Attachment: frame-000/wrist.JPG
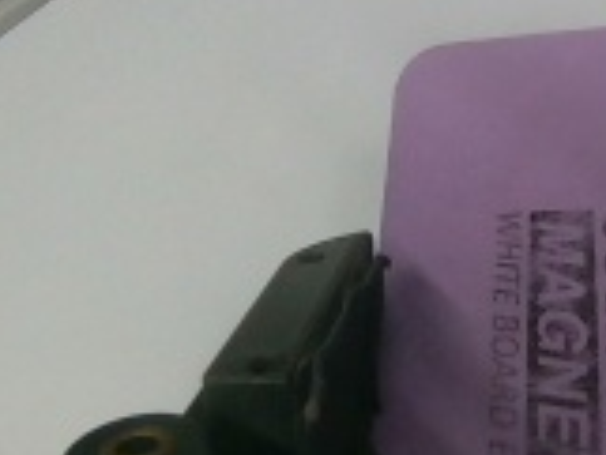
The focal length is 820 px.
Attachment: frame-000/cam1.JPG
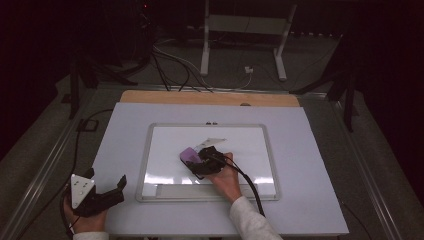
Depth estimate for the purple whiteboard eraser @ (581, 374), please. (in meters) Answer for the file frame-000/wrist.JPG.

Around 0.080 m.

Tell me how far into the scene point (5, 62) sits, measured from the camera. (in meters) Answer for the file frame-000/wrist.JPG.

I'd say 0.208 m.

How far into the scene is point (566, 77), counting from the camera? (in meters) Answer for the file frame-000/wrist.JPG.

About 0.097 m from the camera.

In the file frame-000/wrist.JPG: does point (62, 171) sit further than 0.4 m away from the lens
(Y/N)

N

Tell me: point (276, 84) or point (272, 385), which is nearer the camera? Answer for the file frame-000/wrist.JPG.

Should be point (272, 385).

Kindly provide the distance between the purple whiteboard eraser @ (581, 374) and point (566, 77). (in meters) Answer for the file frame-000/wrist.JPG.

Approximately 0.038 m.

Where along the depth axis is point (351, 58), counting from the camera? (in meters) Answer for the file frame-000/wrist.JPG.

0.172 m or so.

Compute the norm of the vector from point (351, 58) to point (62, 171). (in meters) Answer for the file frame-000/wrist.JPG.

About 0.064 m.

